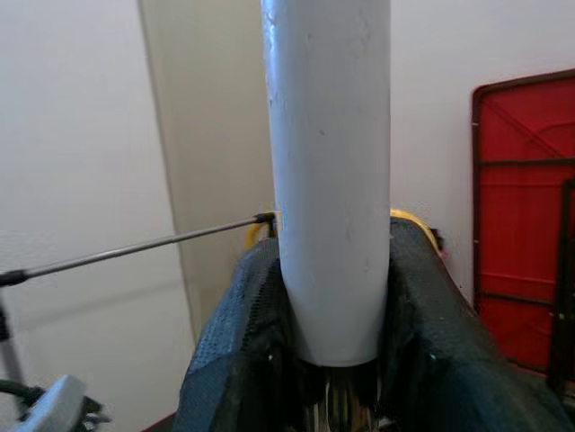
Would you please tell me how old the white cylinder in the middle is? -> Sorry, I can't tell its age from the photo.
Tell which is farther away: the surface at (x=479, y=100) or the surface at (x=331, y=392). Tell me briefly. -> The surface at (x=479, y=100) is further.
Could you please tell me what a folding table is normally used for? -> Holding things, and folding away for storage.
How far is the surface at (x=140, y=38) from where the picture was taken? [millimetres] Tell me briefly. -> It's 972 millimeters away.
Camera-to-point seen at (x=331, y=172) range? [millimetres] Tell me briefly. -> Somewhere near 61 millimeters.
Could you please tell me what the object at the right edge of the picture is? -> It is a red panel with a dark frame, which looks like a folded table leaning against the wall.
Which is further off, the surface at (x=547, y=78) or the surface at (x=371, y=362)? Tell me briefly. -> The surface at (x=547, y=78) lies farther out.
